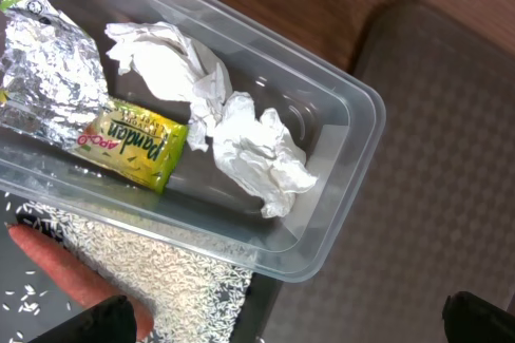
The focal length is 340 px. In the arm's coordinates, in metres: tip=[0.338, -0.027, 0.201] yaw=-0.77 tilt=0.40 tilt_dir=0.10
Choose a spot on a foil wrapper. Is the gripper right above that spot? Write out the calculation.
Foil wrapper: at (54, 96)
Where the gripper would land: (222, 193)
Offset right in the picture ≈ -0.118 m
Offset up in the picture ≈ 0.075 m
Picture right, in the arm's axes = (cos(yaw), sin(yaw)) = (cos(-0.77), sin(-0.77)) = (0.718, -0.696)
Picture up, in the arm's axes = (-sin(yaw), cos(yaw)) = (0.696, 0.718)
Move = offset right · picture right + offset up · picture up = -0.118 · (0.718, -0.696) + 0.075 · (0.696, 0.718) = (-0.033, 0.136) m
Goal = tip + move = (0.338, -0.027) + (-0.033, 0.136) = (0.305, 0.109) m
Length of the move = √((-0.033)² + 0.136²) = 0.140 m
Lined up (within 0.02 m)? 0.140 ≥ 0.02, so no
